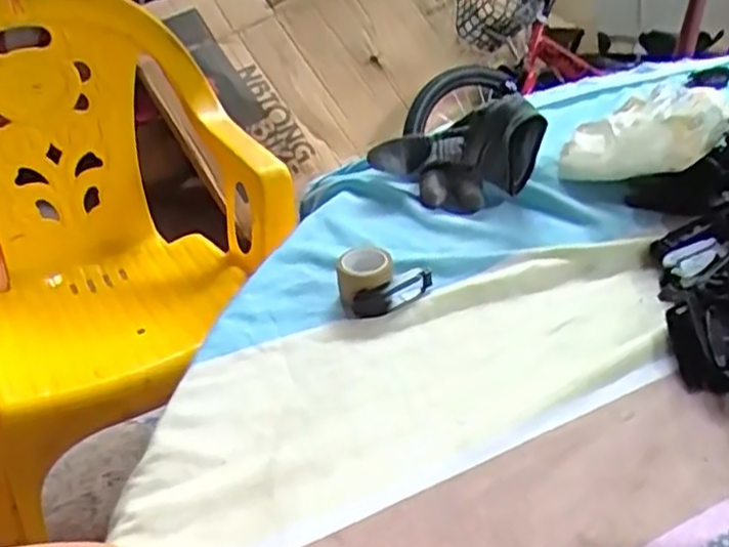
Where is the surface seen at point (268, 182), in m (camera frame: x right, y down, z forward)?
(-0.148, -0.140, 1.147)

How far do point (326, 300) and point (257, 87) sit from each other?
1794mm

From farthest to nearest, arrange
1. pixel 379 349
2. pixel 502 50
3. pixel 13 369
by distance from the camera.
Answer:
1. pixel 502 50
2. pixel 13 369
3. pixel 379 349

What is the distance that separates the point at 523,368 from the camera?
412 mm

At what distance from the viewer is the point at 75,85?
53.01 inches

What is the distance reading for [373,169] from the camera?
59.7 centimetres

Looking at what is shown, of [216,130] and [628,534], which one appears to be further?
[216,130]

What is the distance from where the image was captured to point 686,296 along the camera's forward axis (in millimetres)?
431

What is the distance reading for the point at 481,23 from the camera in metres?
2.187

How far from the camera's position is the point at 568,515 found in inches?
12.93

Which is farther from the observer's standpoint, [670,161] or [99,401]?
[99,401]

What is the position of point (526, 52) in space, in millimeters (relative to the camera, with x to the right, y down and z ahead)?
(494, -671, 2261)

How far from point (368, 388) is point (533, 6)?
6.813ft

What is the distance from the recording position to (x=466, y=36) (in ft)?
7.267

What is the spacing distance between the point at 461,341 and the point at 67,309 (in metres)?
1.047

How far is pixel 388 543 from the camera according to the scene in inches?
12.76

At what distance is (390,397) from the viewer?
39.7 cm

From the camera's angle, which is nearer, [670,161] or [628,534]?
[628,534]

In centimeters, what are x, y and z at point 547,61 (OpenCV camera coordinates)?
(55.5, -64.2, 225.9)

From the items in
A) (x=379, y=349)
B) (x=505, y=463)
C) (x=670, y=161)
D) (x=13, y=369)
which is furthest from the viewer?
(x=13, y=369)

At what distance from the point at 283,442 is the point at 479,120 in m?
0.310

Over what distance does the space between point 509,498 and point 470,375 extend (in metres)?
0.085

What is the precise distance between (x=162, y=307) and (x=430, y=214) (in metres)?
0.847
